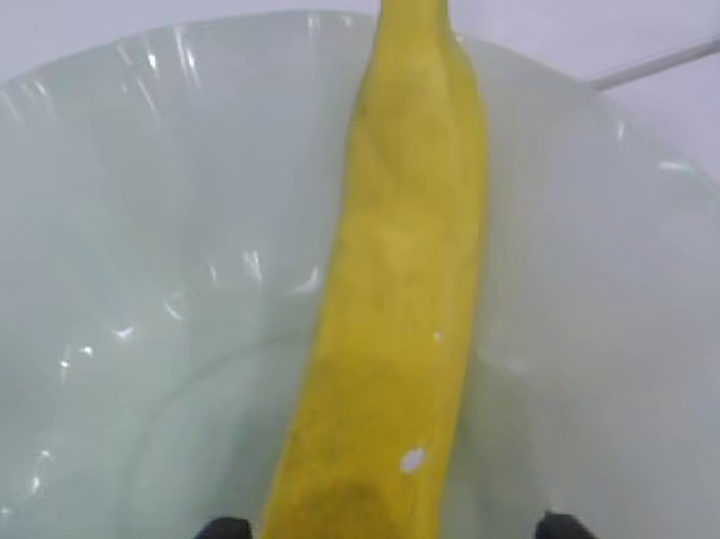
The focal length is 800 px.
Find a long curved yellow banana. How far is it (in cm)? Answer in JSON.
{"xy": [384, 374], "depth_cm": 17.1}
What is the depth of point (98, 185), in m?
0.196
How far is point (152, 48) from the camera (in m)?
0.188
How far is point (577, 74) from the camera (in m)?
0.261
